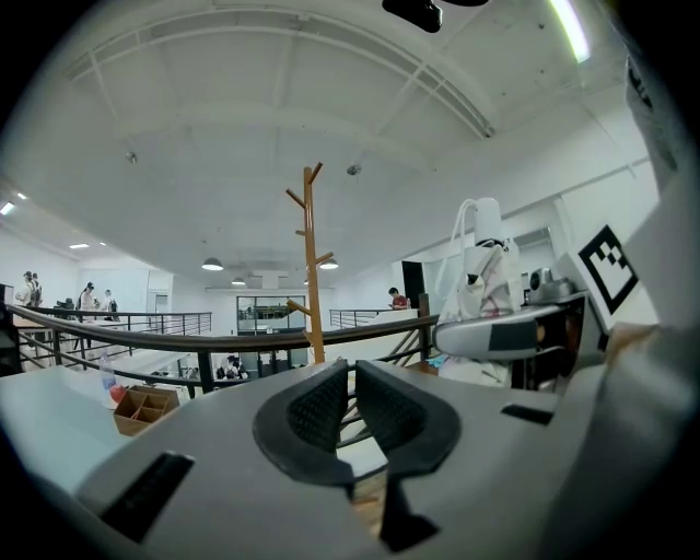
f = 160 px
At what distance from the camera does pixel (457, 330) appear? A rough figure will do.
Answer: 0.1 m
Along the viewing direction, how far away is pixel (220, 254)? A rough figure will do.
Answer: 4.7 m
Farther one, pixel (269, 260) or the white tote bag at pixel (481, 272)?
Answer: pixel (269, 260)
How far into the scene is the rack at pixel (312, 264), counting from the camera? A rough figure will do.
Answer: 0.6 m
